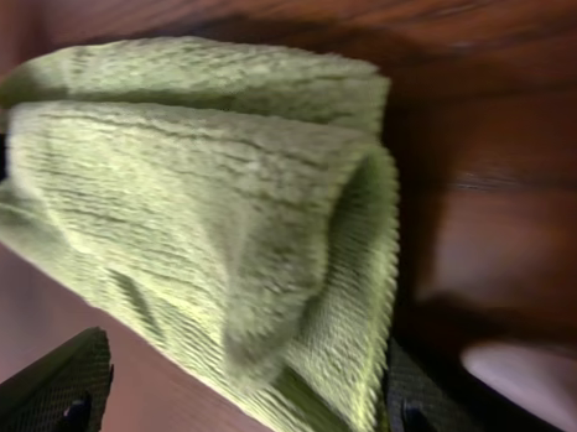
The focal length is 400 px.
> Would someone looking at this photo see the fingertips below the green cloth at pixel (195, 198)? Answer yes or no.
yes
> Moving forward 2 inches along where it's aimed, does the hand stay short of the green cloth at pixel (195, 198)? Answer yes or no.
no
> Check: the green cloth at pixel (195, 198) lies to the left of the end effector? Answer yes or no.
yes
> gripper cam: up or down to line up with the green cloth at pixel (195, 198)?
up
